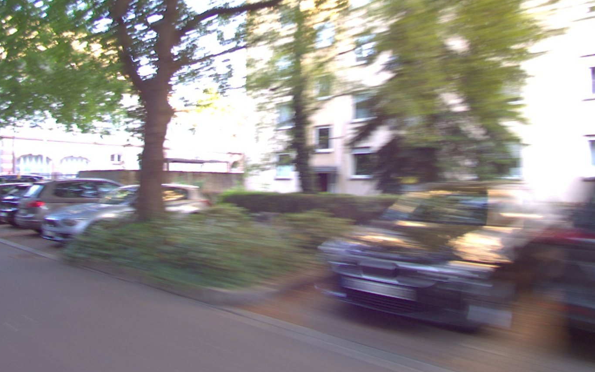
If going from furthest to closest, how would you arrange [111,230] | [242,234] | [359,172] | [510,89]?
1. [359,172]
2. [242,234]
3. [111,230]
4. [510,89]

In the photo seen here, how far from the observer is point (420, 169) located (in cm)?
1302

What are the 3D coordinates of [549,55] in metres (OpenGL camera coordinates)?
(4.18, 2.10, -7.32)

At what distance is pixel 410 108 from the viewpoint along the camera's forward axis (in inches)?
477

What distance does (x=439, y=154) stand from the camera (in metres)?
14.9

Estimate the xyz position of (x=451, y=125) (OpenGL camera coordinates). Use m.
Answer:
(4.55, 1.73, -12.98)

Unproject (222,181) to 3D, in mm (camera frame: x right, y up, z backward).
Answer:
(-4433, 266, -25327)

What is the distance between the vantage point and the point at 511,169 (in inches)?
540

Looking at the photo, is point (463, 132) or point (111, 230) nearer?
point (111, 230)

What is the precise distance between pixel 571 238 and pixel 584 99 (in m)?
14.5

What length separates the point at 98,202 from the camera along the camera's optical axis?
36.7ft

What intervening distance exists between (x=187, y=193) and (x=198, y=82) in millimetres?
3040

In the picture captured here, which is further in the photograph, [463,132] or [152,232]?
[463,132]

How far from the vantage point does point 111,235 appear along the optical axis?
302 inches

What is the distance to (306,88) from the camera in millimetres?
15304

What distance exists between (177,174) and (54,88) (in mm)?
32579

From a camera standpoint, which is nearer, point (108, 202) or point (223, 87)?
point (108, 202)

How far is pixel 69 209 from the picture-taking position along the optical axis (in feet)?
33.2

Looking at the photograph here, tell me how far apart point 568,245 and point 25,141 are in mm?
37083

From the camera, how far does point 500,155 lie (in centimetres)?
1353

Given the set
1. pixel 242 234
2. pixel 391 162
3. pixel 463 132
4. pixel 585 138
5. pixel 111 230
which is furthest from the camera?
pixel 585 138

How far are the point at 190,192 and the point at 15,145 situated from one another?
90.0 feet

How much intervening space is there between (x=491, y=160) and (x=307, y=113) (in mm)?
6034
